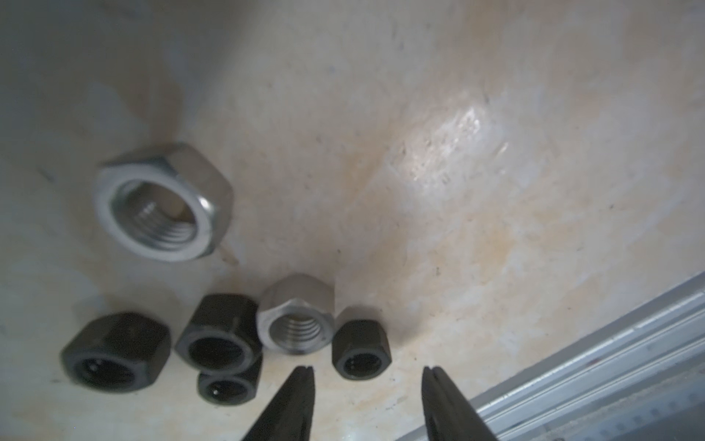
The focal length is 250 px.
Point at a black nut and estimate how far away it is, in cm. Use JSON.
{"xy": [114, 357], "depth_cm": 7.4}
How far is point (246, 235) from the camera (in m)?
0.072
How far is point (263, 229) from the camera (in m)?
0.072
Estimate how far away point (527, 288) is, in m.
0.098
